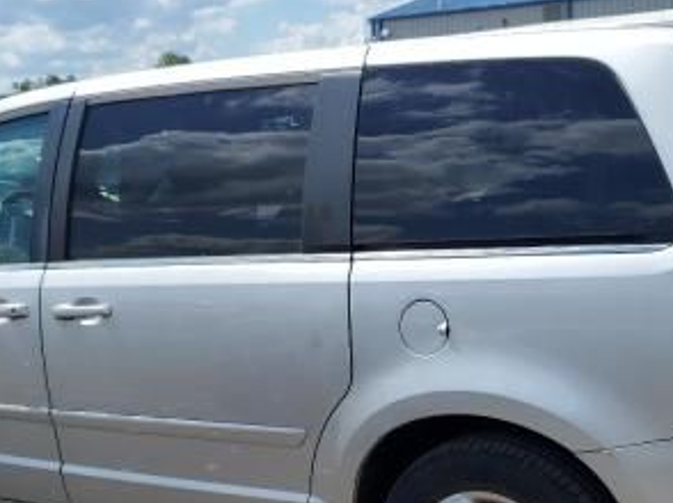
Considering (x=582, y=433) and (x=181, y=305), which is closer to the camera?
(x=582, y=433)

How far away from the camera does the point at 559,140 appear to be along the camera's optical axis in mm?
3278

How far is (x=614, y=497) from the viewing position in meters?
3.08

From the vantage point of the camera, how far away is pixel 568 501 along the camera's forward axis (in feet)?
10.2

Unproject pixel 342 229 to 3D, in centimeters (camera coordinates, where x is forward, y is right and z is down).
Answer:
(360, 2, -6)

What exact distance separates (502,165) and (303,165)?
663 mm

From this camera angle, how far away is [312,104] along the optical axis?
3.76 m

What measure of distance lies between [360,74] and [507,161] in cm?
60

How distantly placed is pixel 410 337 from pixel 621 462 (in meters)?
0.68

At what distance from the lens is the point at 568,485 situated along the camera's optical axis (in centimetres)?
313

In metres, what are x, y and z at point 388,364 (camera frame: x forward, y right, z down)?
(3.40, 0.14, 0.32)

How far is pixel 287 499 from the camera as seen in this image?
371 cm

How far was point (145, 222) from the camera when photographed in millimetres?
4079

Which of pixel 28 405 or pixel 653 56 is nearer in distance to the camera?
pixel 653 56

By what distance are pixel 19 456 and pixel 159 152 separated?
124cm

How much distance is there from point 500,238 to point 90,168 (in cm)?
164

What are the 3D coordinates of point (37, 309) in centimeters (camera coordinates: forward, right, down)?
(423, -102, 20)

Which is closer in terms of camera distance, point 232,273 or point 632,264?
point 632,264

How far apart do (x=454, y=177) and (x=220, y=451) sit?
1.15m

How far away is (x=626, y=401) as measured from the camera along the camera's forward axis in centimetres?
302

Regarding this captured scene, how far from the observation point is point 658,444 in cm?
299
